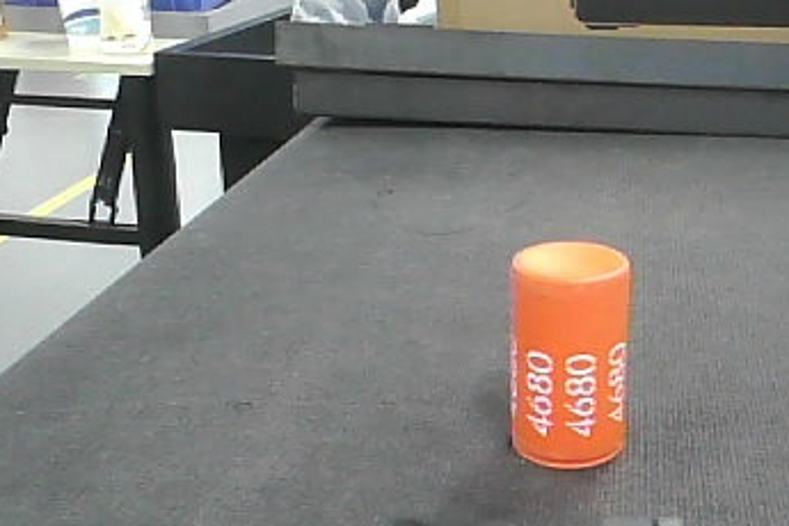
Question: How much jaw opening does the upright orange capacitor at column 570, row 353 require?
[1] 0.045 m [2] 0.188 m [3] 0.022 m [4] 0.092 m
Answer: 1

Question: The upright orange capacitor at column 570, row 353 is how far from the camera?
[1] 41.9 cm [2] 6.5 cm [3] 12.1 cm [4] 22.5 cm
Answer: 1

